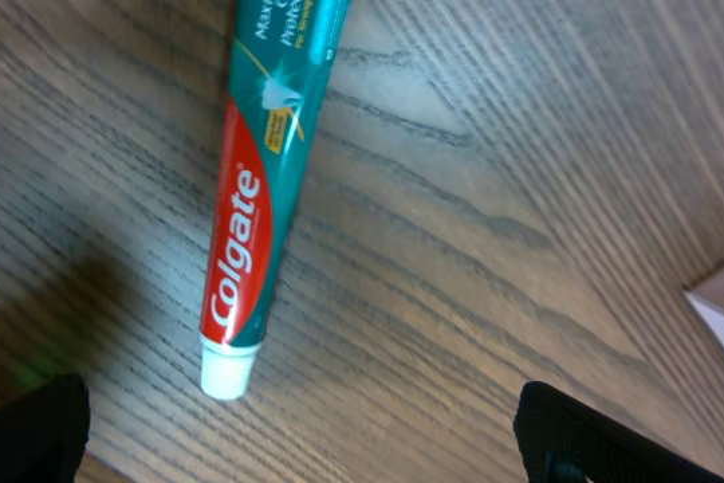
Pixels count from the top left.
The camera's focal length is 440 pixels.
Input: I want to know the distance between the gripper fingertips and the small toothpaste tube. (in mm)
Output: roughly 89mm
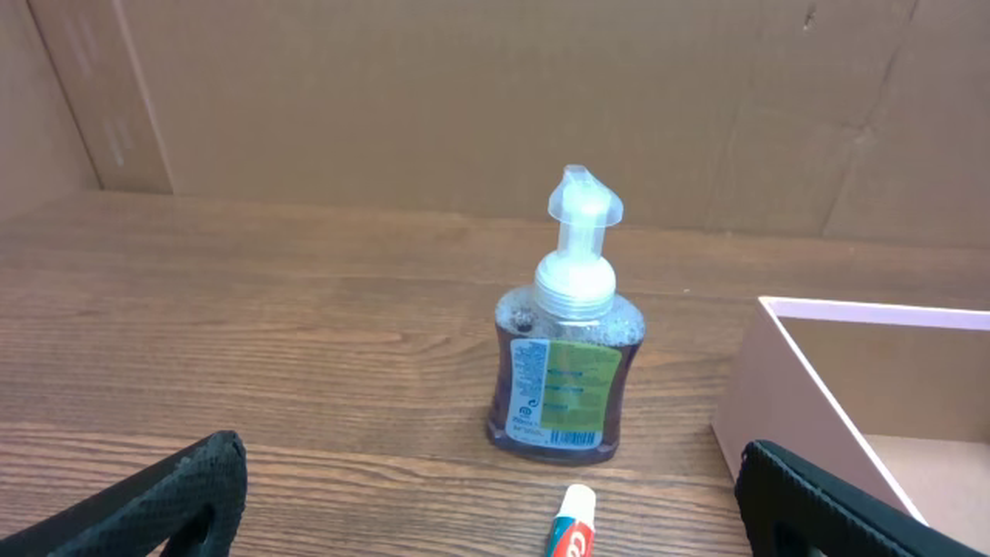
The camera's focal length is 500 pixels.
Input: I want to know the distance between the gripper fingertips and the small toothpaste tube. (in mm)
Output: roughly 181mm
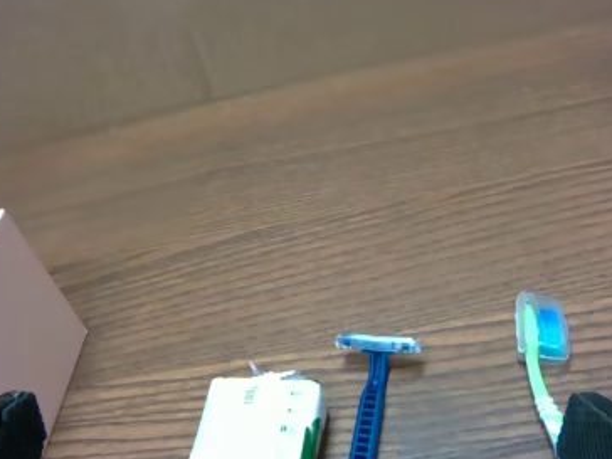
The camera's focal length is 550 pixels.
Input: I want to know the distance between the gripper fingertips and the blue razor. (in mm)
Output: roughly 197mm
